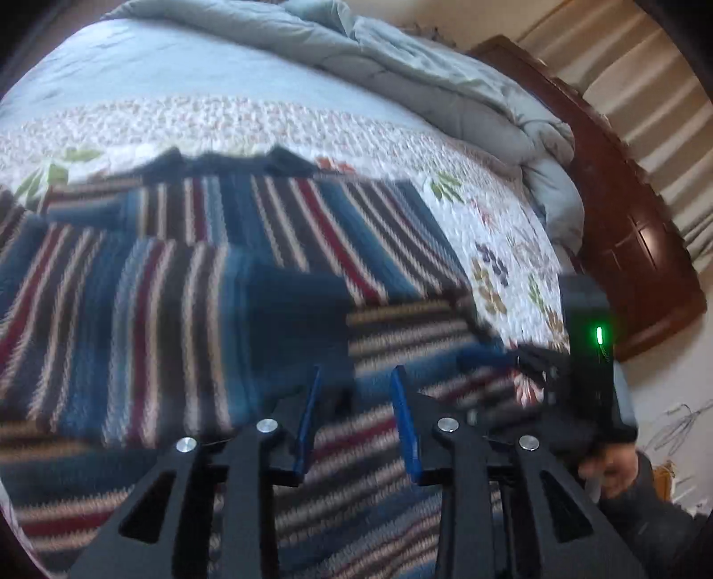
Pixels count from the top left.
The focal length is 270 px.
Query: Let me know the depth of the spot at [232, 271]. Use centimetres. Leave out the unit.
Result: 18.2
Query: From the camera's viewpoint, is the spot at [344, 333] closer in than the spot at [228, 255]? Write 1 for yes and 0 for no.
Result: 0
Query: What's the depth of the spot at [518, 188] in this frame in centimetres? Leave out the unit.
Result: 67.8
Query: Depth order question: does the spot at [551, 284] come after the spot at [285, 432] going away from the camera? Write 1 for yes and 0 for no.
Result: 1
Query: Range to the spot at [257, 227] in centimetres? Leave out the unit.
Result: 20.9
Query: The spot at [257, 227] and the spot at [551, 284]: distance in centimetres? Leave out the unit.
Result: 63.3
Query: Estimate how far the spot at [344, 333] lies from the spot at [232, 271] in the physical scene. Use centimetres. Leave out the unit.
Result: 9.8
